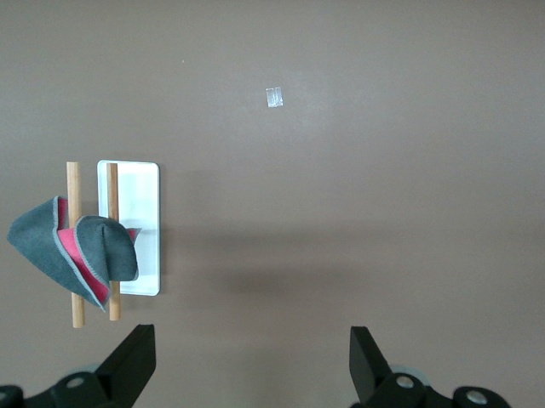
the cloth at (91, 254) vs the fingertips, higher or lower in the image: higher
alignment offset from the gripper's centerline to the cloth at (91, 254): left by 23.3 cm / down by 2.4 cm
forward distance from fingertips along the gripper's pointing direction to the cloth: 26.8 cm
